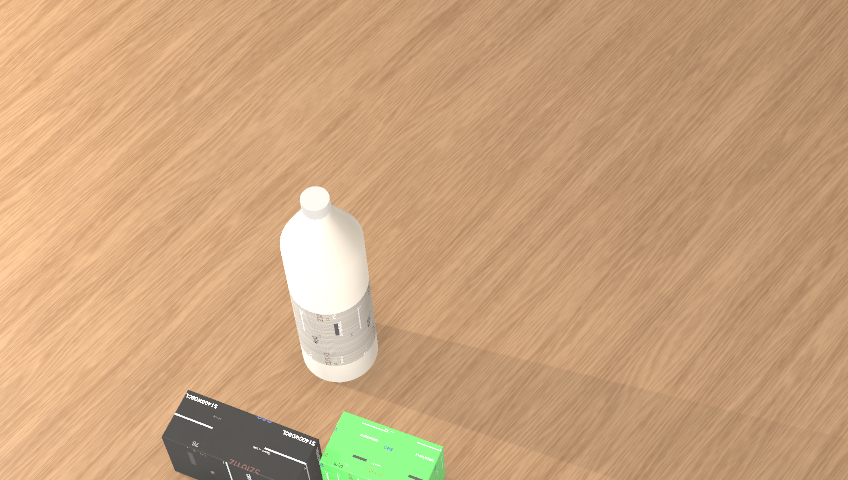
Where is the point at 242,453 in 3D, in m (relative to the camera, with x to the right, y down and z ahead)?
(-0.193, 0.227, 1.729)

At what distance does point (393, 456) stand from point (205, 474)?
0.215m

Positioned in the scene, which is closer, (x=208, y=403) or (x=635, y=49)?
(x=208, y=403)

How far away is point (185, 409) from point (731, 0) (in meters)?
0.920

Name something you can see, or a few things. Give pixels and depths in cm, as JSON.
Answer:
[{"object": "box", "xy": [236, 444], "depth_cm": 173.5}]

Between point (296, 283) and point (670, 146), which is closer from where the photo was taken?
point (296, 283)

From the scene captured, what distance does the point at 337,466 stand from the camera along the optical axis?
173.0cm

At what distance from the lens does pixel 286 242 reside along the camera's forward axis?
168.2cm

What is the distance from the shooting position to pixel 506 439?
5.979 ft

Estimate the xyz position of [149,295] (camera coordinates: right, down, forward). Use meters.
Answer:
(-0.327, 0.066, 1.943)

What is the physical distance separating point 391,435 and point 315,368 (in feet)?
0.512

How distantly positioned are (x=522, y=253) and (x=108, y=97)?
58.4 cm

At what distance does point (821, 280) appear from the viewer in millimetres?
1917

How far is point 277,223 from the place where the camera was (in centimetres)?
199.1

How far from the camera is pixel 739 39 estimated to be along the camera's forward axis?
6.949 ft

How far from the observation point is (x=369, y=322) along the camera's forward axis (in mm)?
1807

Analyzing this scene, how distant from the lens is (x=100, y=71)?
213.1 cm

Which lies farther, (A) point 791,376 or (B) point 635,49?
(B) point 635,49
